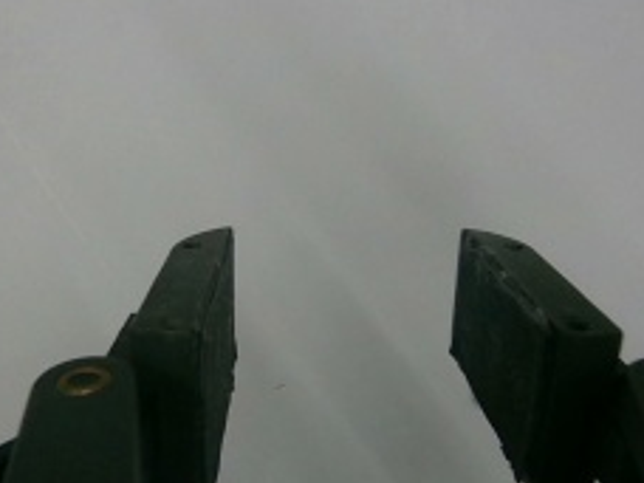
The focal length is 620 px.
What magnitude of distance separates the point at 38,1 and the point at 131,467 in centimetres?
17.9

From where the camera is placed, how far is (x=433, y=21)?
198 millimetres

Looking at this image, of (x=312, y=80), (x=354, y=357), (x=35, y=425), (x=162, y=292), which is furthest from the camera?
(x=312, y=80)

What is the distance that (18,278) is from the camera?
0.543 ft

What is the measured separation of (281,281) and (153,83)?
7.2 centimetres

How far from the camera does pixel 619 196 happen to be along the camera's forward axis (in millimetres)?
187

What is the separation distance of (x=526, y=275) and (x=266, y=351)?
9.3 centimetres

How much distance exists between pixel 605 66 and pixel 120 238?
6.28 inches

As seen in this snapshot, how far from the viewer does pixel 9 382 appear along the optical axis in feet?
0.519

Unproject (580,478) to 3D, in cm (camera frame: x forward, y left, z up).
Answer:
(7.9, -3.3, -3.0)

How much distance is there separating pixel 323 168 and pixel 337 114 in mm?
18

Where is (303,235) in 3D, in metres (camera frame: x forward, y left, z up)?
(0.175, 0.005, 0.002)

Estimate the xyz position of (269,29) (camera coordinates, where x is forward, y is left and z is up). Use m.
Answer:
(0.192, 0.017, 0.067)

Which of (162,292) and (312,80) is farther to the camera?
(312,80)

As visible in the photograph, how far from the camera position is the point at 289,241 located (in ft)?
0.573

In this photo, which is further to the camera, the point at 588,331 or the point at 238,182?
the point at 238,182

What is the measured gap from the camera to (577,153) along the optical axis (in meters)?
0.189

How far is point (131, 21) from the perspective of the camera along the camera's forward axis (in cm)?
18.9

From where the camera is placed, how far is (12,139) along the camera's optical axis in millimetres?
176

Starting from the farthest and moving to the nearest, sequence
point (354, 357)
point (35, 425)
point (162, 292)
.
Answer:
point (354, 357) > point (162, 292) > point (35, 425)

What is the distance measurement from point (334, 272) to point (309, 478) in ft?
0.180

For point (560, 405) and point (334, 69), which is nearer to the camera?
point (560, 405)

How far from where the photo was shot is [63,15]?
18.8 cm
